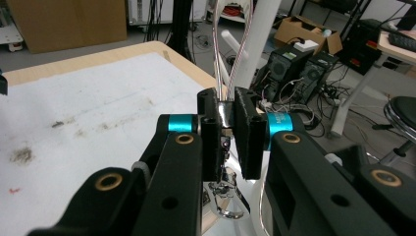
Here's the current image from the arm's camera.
### Camera-wise, the surface at (326, 163) or the post at (257, 44), which is closer? Answer in a sentence.
It's the surface at (326, 163).

### From the camera, how far is the surface at (121, 174)? Tell me briefly.
Roughly 2.4 inches.

### Which is farther from the spot the photo was taken from, the surface at (12, 192) or the surface at (51, 58)? Answer in a sentence.
The surface at (51, 58) is further away.

